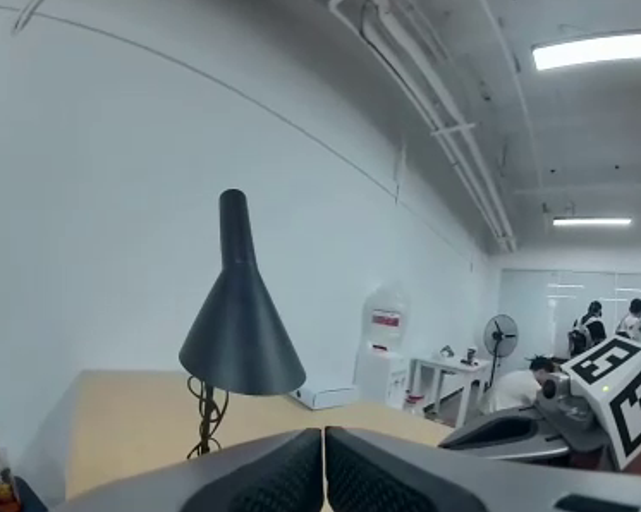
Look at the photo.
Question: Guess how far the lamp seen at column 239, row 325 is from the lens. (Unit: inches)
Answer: 9.9 in

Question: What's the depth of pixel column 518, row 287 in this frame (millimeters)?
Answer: 4335 mm

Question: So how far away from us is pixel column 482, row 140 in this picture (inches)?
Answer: 130.4 in

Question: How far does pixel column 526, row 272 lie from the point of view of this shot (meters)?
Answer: 4.284 m

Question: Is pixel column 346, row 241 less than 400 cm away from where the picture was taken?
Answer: yes

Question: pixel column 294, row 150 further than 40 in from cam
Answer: yes

